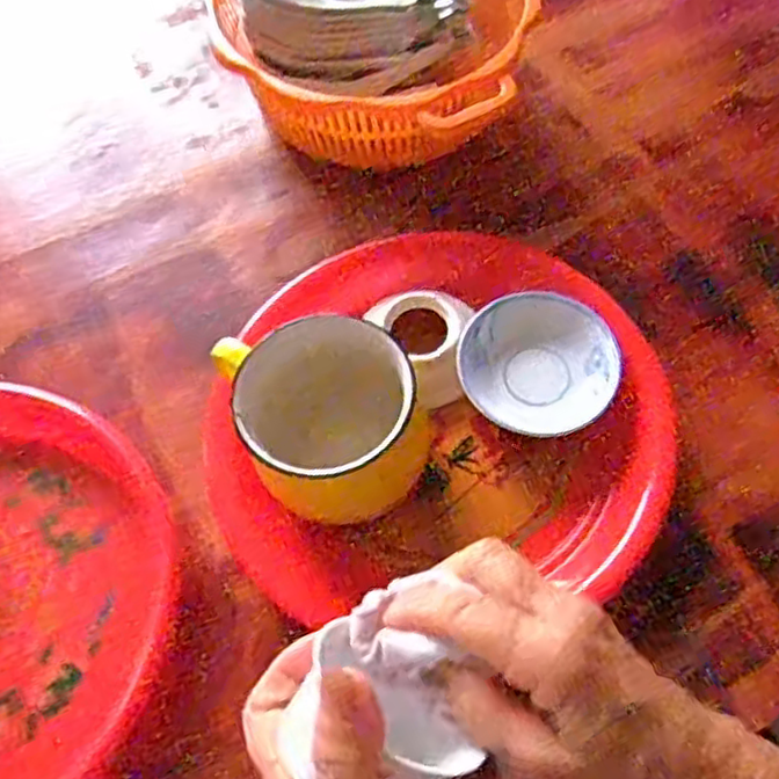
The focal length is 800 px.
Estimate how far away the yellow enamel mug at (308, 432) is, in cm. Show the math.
Edge pixels: (298, 318), (364, 522)
True size ≈ 11.6 cm
Apparent size = sqrt((364 - 298)^2 + (522 - 318)^2) = 214 px
Depth = focal length * true size / apparent size = 800 * 11.6 / 214 = 43.4 cm
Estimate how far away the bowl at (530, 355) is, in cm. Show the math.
Edge pixels: (456, 364), (623, 364)
True size ≈ 10.1 cm
Apparent size = 623 - 456 = 167 px
Depth = focal length * true size / apparent size = 800 * 10.1 / 167 = 48.4 cm
